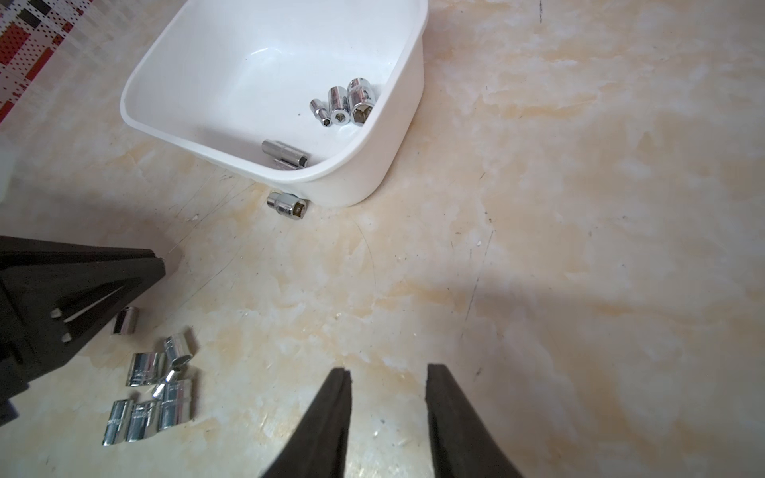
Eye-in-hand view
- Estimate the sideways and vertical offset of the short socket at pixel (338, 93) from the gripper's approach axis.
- Shift 1.6 in to the left and 3.4 in up.
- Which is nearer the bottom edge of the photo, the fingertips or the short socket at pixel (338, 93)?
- The fingertips are closer to the bottom edge than the short socket at pixel (338, 93).
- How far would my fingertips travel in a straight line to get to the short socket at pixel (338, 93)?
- 8.7 in in a straight line.
